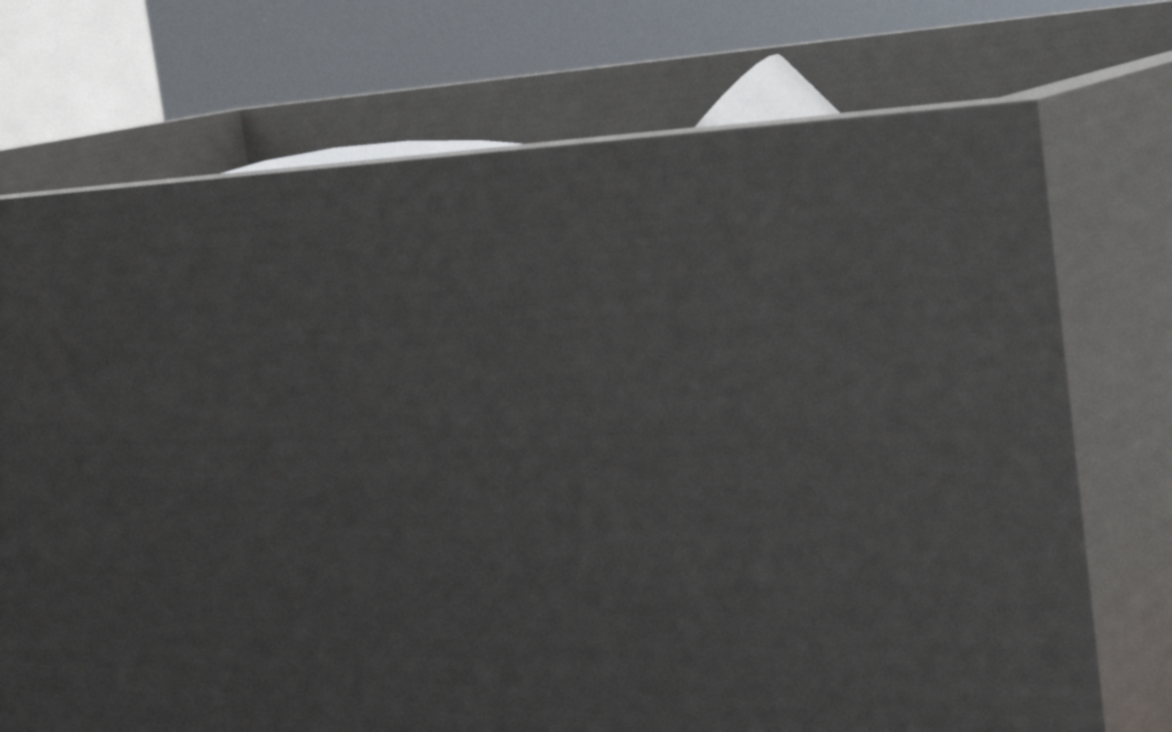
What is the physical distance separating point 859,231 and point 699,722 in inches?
3.20

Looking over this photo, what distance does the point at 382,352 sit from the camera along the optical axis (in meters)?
0.389

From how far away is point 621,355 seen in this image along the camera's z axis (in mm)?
365

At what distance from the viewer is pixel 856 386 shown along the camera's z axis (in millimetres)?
344

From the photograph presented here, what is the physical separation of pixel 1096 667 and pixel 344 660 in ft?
0.432

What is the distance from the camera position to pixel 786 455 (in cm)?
35.3

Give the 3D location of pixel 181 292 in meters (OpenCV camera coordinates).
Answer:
(-0.067, -0.012, 0.410)

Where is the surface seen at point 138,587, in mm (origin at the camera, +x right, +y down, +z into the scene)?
(-78, 39, 429)

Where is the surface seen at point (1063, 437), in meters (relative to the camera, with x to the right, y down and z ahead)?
(0.064, 0.010, 0.329)

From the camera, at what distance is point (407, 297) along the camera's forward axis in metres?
0.384

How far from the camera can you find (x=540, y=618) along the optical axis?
0.383 m

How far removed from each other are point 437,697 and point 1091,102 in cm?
14.3

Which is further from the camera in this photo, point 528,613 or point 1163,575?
point 528,613

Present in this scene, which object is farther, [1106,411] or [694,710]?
[694,710]

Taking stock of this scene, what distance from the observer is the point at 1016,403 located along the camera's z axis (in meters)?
0.332

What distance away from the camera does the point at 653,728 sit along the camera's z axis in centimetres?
37.5

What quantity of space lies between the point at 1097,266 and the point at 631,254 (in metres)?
0.068

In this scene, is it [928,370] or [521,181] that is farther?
[521,181]

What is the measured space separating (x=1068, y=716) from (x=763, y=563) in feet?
0.163

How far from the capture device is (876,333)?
341mm
